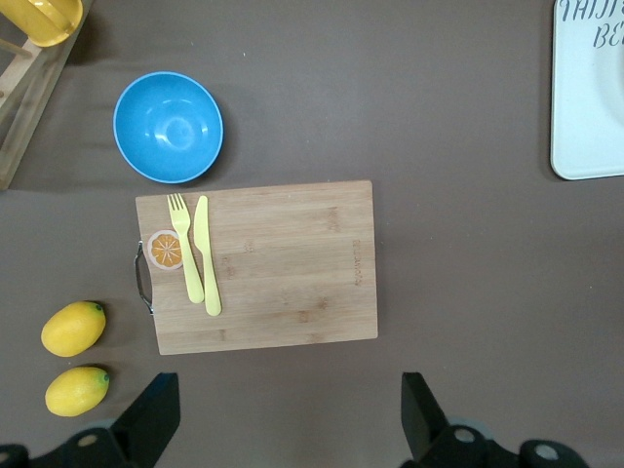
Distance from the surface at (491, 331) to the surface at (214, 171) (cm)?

Roughly 48.8 cm

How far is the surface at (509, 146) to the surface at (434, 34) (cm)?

Roughly 19.0 cm

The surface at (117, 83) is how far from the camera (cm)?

Roughly 50.6 cm

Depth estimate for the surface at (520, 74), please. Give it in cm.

Roughly 52.7 cm

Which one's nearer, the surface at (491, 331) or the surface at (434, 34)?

The surface at (434, 34)

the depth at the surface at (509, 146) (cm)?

Roughly 54.3 cm

